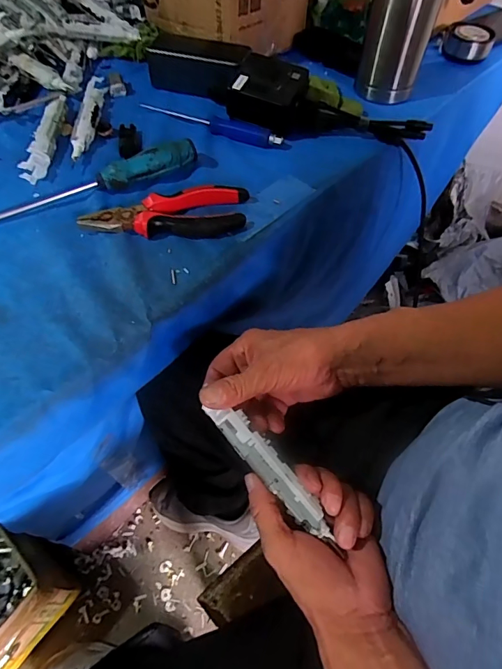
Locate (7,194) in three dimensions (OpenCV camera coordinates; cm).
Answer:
(-25.8, -14.9, 44.0)

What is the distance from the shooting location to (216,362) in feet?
1.22

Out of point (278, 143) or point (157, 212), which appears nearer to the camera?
point (157, 212)

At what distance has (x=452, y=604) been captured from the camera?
25.1 cm

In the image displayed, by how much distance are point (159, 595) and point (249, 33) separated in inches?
37.09

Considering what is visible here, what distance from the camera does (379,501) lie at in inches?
13.61

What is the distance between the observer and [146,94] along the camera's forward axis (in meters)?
0.56

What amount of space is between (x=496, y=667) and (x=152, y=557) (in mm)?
733

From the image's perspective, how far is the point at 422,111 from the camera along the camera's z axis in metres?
0.57

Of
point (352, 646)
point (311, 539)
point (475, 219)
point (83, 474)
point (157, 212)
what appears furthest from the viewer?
point (475, 219)

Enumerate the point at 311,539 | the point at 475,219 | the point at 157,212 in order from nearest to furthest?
the point at 311,539 < the point at 157,212 < the point at 475,219

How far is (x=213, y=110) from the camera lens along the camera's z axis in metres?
0.52

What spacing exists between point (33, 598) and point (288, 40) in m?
0.91

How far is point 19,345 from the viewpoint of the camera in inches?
13.27

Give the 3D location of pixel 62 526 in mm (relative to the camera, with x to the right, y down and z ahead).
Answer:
(-292, 297, 643)

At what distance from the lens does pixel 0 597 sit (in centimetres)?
74.2

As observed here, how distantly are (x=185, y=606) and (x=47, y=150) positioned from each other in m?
0.79

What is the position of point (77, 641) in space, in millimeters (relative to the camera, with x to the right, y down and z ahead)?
(-308, 543, 735)

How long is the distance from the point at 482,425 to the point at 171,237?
1.014 ft

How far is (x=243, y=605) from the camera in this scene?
42.0 centimetres

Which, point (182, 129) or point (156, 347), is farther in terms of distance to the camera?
point (182, 129)

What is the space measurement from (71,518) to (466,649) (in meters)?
0.58

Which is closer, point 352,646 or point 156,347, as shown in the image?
point 352,646
